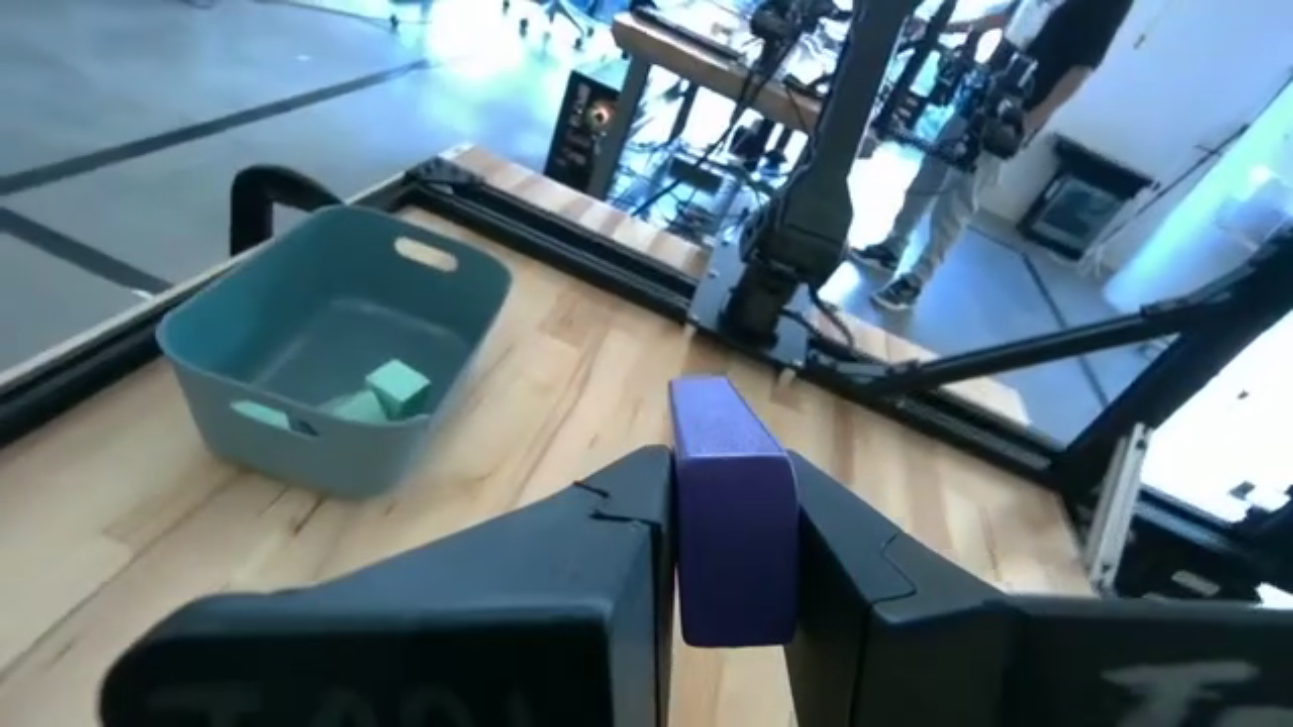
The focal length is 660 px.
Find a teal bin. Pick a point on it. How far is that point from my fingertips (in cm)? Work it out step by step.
Where the fingertips would meet: pixel (713, 484), depth ≈ 11.0 cm
Teal bin: pixel (360, 293), depth ≈ 50.7 cm
Ahead = object depth - fingertip depth = 50.7 - 11.0 = 39.7 cm
Right of the fingertips ≈ -23.7 cm
Down from the fingertips ≈ -7.9 cm
Distance = √(ahead² + right² + down²) = √(39.7² + (-23.7)² + (-7.9)²) = 46.9 cm
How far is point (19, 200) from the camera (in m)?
1.669
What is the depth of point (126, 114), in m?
2.138
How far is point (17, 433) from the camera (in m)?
0.343
